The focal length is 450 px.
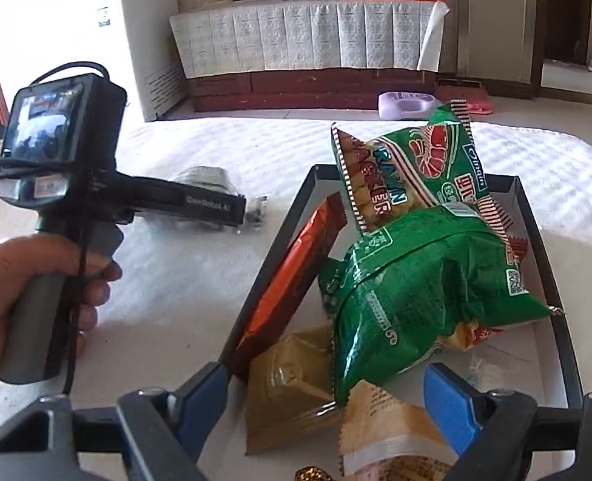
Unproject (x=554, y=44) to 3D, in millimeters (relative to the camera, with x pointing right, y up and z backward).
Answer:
(1861, 1475, -2709)

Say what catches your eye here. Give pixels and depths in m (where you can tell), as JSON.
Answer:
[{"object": "orange-brown bar", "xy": [295, 277], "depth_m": 0.252}, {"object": "dark tray", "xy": [561, 326], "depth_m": 0.205}, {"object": "gold-wrapped sweet", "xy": [316, 478]}]

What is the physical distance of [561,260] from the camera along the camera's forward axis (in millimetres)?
305

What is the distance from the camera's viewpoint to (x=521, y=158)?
447mm

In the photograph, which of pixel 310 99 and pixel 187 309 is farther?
pixel 310 99

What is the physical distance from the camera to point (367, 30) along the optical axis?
169.0 cm

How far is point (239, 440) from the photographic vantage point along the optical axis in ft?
0.698

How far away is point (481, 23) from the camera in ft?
6.117

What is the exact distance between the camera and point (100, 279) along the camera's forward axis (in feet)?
0.864

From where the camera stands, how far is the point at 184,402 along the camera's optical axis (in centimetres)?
9.2

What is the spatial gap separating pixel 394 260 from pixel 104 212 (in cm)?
16.5

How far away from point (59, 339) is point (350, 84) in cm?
180.7

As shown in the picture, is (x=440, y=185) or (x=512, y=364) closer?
(x=512, y=364)

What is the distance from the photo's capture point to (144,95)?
6.236 ft

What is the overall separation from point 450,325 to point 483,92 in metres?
2.020

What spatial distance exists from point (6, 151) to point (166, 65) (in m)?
2.011

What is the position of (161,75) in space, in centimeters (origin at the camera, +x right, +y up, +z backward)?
(-64.6, 78.9, -199.8)

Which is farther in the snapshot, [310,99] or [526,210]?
[310,99]
